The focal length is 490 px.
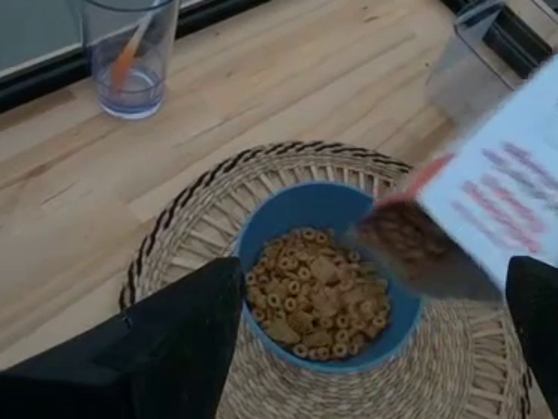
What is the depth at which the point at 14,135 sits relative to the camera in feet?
1.433

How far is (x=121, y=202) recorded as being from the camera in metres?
0.431

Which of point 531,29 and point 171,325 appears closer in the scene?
point 171,325

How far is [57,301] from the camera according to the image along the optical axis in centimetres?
38.5

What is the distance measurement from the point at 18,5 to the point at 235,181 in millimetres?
1474

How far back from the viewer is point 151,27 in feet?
1.219

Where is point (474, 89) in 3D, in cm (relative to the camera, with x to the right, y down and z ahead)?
(21.9, -13.5, 51.6)

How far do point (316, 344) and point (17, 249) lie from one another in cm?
24.2

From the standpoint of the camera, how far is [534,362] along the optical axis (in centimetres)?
9.1

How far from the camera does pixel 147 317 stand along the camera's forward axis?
0.077 metres

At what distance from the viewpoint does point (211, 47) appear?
53.1 centimetres

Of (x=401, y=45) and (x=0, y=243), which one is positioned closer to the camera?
(x=0, y=243)

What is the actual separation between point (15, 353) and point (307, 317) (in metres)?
0.209

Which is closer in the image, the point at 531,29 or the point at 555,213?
the point at 555,213

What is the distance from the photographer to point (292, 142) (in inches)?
19.39

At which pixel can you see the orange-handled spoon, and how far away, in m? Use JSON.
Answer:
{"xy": [124, 51], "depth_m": 0.388}

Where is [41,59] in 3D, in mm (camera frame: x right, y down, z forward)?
(-215, -138, 466)

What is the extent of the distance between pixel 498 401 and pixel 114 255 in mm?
358
